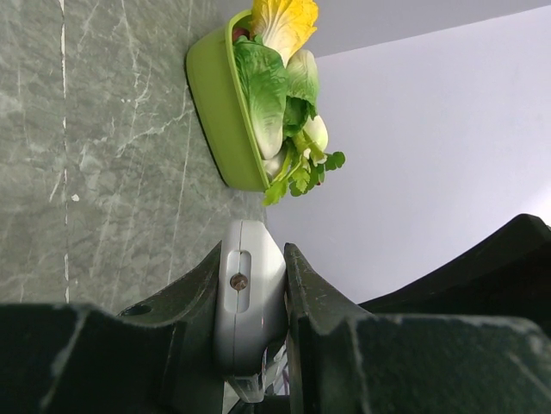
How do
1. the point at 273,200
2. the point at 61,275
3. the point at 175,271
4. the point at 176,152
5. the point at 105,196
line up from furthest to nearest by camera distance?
1. the point at 273,200
2. the point at 176,152
3. the point at 175,271
4. the point at 105,196
5. the point at 61,275

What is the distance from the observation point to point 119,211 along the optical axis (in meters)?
0.29

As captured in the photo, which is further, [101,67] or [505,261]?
[101,67]

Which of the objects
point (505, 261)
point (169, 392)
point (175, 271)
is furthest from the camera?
point (175, 271)

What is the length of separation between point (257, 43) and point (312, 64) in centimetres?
24.5

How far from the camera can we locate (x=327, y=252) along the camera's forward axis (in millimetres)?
815

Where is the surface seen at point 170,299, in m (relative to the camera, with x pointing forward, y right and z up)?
(0.083, -0.025, -0.022)

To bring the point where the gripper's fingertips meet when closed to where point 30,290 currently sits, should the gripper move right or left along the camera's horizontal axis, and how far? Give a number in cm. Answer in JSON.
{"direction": "left", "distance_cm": 14.3}

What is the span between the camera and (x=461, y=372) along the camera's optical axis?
3.1 centimetres

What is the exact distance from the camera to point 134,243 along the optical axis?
0.31 meters

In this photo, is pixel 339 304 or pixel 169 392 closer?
pixel 169 392

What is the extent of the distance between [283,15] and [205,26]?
0.455ft

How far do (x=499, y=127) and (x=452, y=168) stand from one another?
0.14 meters

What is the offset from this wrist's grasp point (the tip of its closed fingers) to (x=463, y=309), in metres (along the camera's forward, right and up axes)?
(0.027, 0.106, -0.035)

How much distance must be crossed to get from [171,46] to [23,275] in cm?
35.3

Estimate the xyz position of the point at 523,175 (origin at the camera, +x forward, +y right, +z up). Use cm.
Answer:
(73.8, 55.3, 7.4)

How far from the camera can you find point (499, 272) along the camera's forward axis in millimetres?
160

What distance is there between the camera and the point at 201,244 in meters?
0.45

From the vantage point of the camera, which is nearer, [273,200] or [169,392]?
[169,392]

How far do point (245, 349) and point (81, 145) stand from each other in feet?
0.79

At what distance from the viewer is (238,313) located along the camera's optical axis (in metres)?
0.10

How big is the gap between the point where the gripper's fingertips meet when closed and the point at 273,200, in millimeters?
394

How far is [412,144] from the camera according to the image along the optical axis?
80.0cm

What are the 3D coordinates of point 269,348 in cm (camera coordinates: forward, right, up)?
(9.7, -0.2, -4.0)

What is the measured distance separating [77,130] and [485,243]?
0.944ft

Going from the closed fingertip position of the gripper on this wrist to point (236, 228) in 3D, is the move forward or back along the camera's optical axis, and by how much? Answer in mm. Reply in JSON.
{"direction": "back", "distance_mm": 41}

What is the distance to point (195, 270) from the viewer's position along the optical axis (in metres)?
0.11
